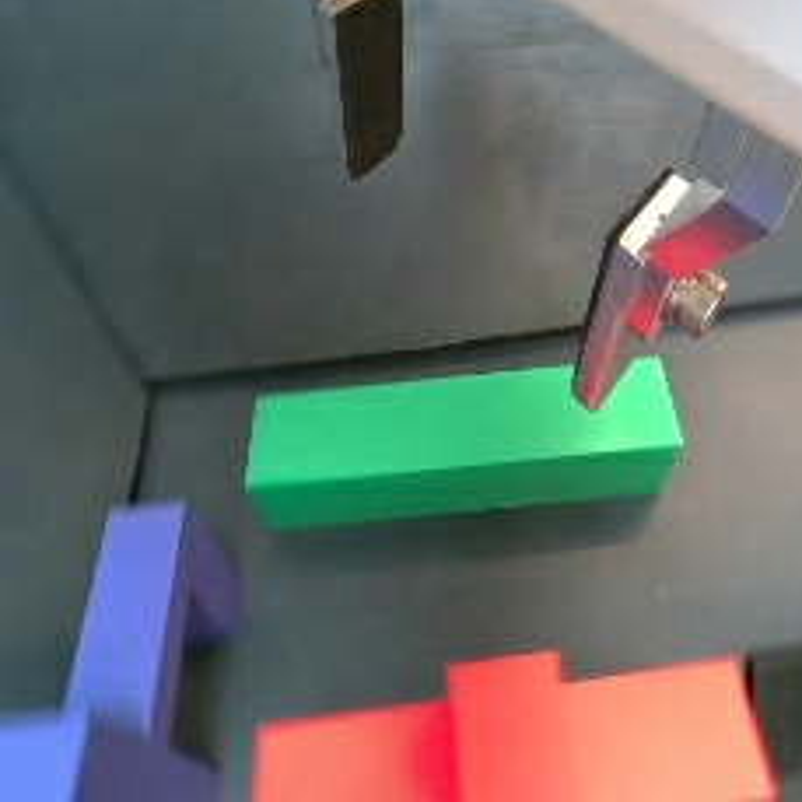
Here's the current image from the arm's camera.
<question>Suppose a cable pulls the red block located at (x=509, y=730) and the green bar located at (x=495, y=439) toward the lens at the same speed. Does the green bar located at (x=495, y=439) arrive first?</question>
<answer>no</answer>
<question>By the rule that equal-sized things look smaller with distance, which of two equal-sized objects at these positions would seem largest, the green bar located at (x=495, y=439) or the red block located at (x=509, y=730)?</question>
<answer>the red block</answer>
